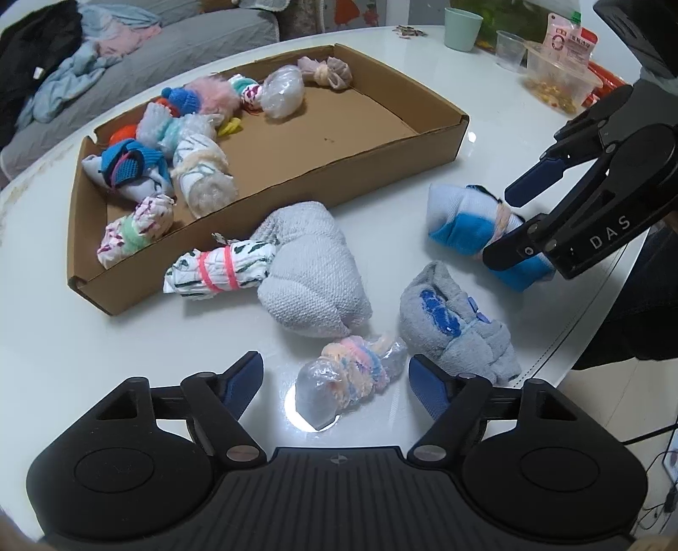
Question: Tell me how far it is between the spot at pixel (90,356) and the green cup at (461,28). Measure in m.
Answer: 0.692

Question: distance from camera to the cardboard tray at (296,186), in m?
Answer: 0.187

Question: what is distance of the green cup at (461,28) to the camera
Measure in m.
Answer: 0.396

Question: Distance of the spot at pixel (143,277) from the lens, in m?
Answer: 0.169

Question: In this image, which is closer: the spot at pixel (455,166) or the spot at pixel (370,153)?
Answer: spot at pixel (370,153)

